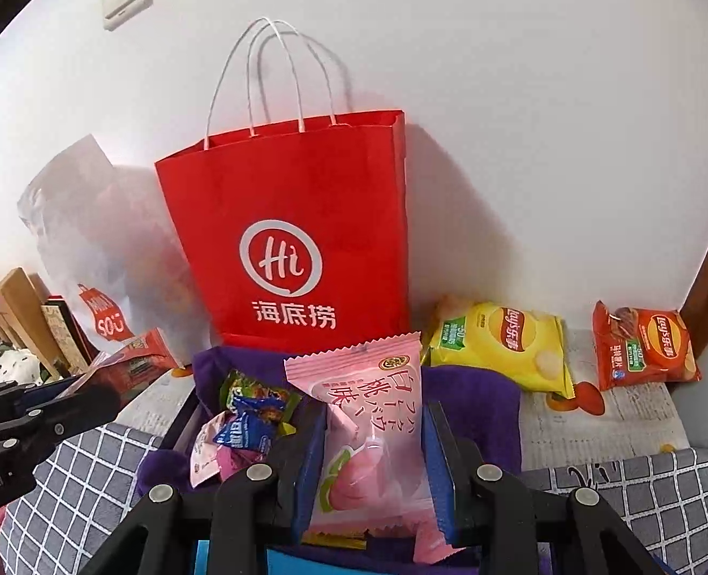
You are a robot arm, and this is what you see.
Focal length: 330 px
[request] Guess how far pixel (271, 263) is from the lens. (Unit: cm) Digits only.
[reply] 31.0
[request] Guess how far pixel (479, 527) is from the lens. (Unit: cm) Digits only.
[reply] 5.6
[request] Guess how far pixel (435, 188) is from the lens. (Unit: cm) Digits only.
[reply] 34.2
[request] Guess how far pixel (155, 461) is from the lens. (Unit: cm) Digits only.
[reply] 25.0
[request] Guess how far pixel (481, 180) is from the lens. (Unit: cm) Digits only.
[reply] 32.5
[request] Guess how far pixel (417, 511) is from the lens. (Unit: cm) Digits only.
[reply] 8.6
